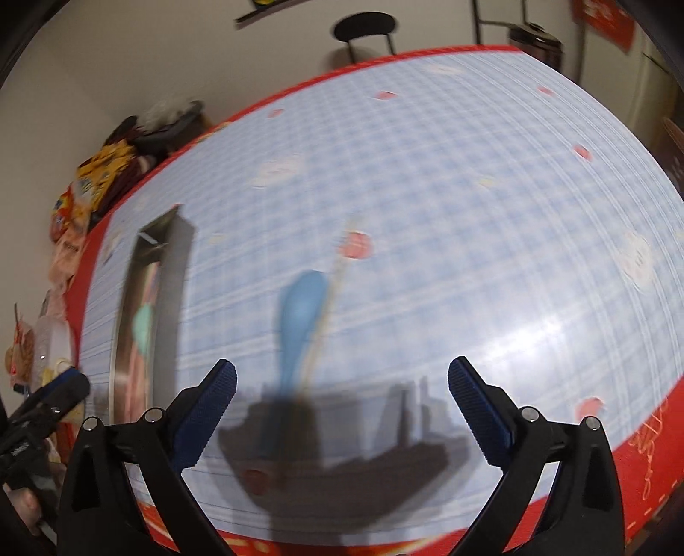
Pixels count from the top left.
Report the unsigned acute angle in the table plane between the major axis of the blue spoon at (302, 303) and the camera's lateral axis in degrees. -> 77 degrees
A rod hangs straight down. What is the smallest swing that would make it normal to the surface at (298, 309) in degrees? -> 5 degrees
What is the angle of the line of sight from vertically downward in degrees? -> 30 degrees
